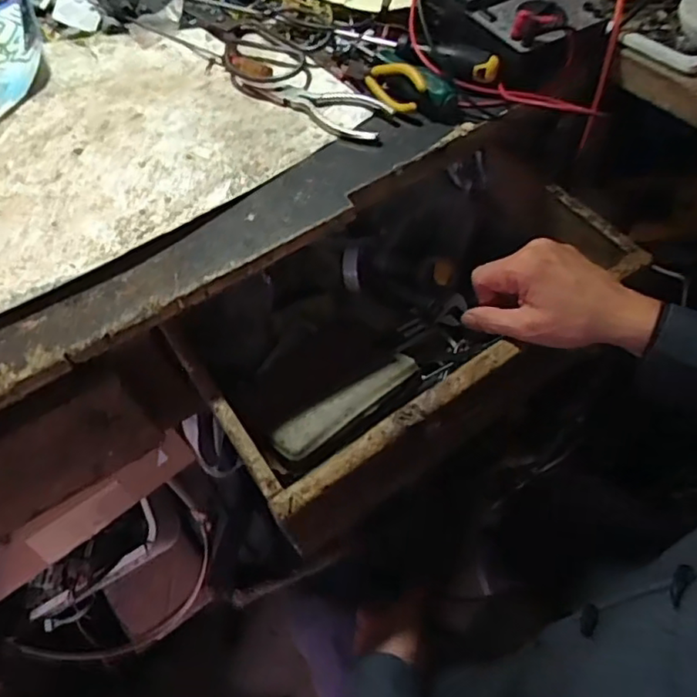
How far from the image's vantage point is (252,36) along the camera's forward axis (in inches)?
23.95

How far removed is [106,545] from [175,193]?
0.556 meters

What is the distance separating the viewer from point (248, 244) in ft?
1.598

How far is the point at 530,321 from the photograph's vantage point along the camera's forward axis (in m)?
0.492

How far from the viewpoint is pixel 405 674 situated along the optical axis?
0.523 meters

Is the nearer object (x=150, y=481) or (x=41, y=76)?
(x=41, y=76)

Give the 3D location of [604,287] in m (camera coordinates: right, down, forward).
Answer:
(0.201, -0.048, 0.486)

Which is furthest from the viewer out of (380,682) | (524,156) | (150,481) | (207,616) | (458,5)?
(207,616)

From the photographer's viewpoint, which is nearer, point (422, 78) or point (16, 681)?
point (422, 78)

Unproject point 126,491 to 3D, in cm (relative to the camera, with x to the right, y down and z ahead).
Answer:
(-29.7, 19.2, 83.0)

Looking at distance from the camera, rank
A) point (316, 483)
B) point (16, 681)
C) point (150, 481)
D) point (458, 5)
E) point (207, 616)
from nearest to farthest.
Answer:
1. point (316, 483)
2. point (458, 5)
3. point (150, 481)
4. point (16, 681)
5. point (207, 616)

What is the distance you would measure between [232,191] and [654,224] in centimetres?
65.6

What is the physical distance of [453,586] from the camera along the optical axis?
1.078m

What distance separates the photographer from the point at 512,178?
64.1cm

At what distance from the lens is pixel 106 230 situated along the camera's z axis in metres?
0.501

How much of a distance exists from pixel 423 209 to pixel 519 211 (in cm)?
10.3

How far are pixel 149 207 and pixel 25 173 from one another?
13.2 centimetres

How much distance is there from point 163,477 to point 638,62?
0.731m

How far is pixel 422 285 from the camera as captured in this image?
2.167 feet

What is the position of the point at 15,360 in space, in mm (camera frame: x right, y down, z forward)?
(-238, 9, 443)

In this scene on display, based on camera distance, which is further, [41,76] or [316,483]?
[41,76]

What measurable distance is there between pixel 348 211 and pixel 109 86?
296 millimetres

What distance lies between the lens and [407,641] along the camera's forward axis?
542mm
